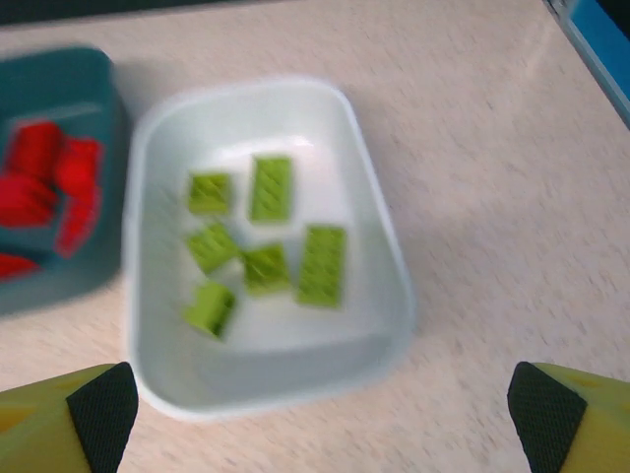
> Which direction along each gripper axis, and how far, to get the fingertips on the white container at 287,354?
left: 2.1 cm / down: 11.3 cm / forward: 13.3 cm
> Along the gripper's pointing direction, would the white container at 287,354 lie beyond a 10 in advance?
no
